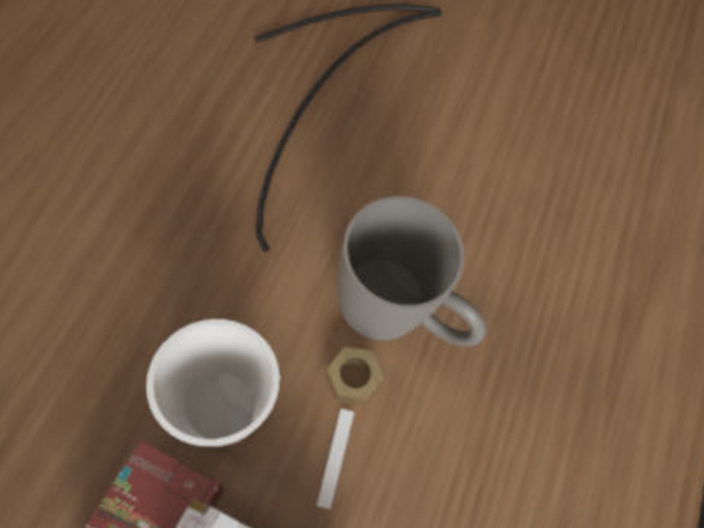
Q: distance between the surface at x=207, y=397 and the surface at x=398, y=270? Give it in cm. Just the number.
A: 16
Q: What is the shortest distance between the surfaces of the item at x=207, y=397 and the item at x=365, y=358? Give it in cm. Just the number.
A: 4
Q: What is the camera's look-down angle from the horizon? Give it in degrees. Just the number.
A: 66
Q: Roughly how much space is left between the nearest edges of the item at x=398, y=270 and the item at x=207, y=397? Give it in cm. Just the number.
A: 6
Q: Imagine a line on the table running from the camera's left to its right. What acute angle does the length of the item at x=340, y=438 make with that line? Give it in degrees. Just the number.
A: 76
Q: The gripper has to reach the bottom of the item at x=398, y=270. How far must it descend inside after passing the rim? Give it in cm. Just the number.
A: 8
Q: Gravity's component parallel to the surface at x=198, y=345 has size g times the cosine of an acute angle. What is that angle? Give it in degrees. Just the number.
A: 8
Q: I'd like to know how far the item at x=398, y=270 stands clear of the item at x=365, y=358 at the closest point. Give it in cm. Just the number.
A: 1
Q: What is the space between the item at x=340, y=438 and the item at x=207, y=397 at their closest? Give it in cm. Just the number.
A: 5
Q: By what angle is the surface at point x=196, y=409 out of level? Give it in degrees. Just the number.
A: 1
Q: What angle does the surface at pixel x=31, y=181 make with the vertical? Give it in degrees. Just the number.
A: 90
